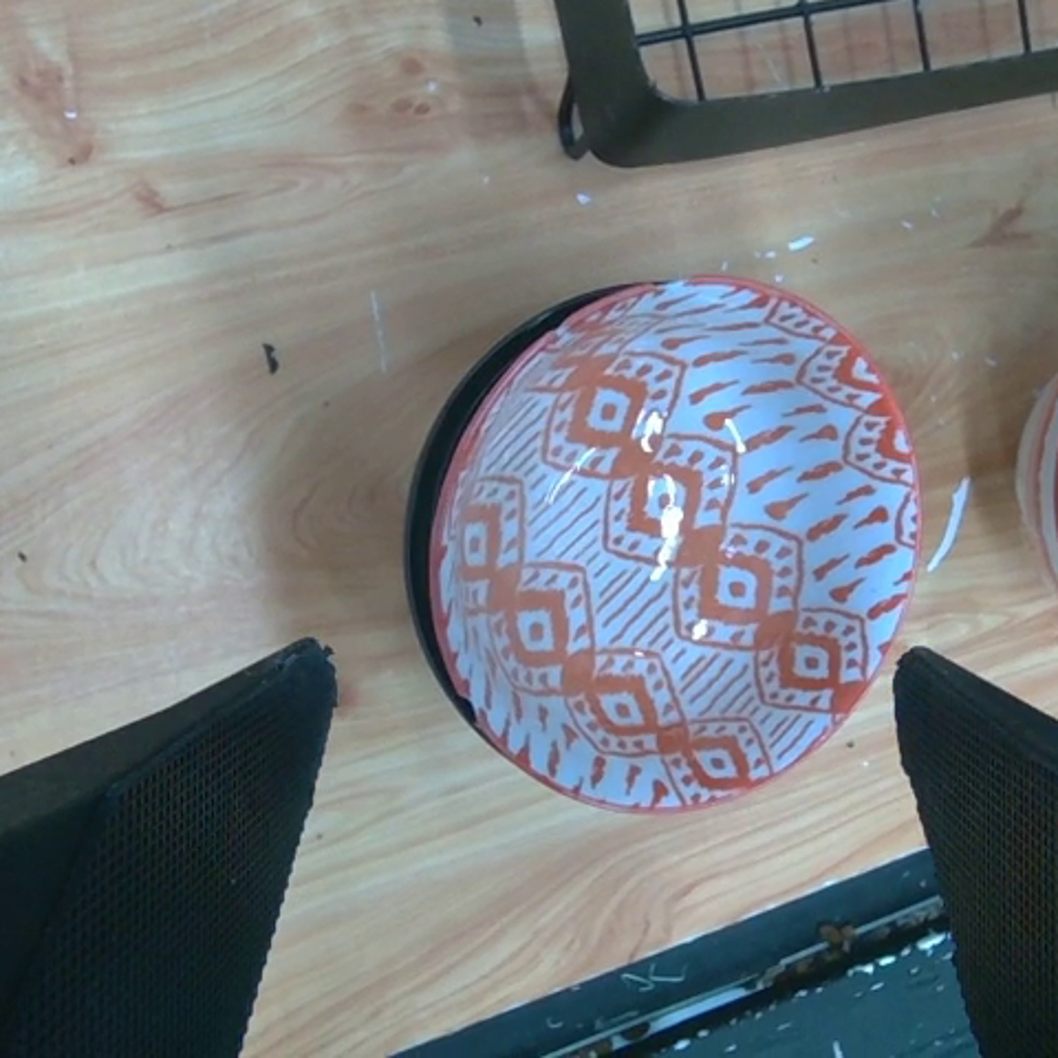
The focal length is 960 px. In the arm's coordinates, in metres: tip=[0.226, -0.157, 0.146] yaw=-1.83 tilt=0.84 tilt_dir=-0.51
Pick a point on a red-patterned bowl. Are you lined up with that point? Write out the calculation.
Red-patterned bowl: pixel (664, 512)
Where the gripper would land if it went straight down: (519, 591)
Offset right in the picture ~ 0.040 m
Offset up in the picture ~ 0.020 m
Picture right, in the arm's axes = (cos(yaw), sin(yaw)) = (cos(-1.83), sin(-1.83)) = (-0.256, -0.967)
Picture up, in the arm's axes = (-sin(yaw), cos(yaw)) = (0.967, -0.256)
Move = offset right * picture right + offset up * picture up = 0.040 * (-0.256, -0.967) + 0.020 * (0.967, -0.256) = (0.009, -0.044) m
New position = tip + move = (0.226, -0.157) + (0.009, -0.044) = (0.235, -0.201) m
Distance to move = sqrt(0.009**2 + (-0.044)**2) = 0.045 m
Lined up (within 0.02 m)? 0.045 >= 0.02, so no
